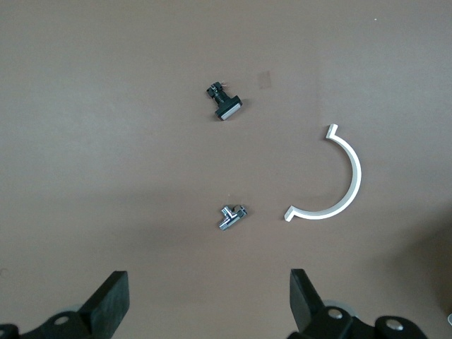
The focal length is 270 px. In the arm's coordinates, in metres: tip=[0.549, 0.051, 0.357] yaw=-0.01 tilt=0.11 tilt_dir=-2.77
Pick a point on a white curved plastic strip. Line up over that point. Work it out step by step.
White curved plastic strip: pixel (292, 212)
Going straight down, the gripper lands at: (241, 180)
Error right in the picture ≈ 0.094 m
Error up in the picture ≈ -0.057 m
Picture right, in the arm's axes = (cos(yaw), sin(yaw)) = (cos(-0.01), sin(-0.01)) = (1.000, -0.010)
Picture up, in the arm's axes = (-sin(yaw), cos(yaw)) = (0.010, 1.000)
Move = error right × picture right + error up × picture up = 0.094 × (1.000, -0.010) + (-0.057) × (0.010, 1.000) = (0.093, -0.058) m
Goal = tip + move = (0.549, 0.051) + (0.093, -0.058) = (0.642, -0.007) m
Length of the move = √(0.093² + (-0.058)²) = 0.110 m
Lined up before moving (within 0.02 m)? 0.110 ≥ 0.02, so no
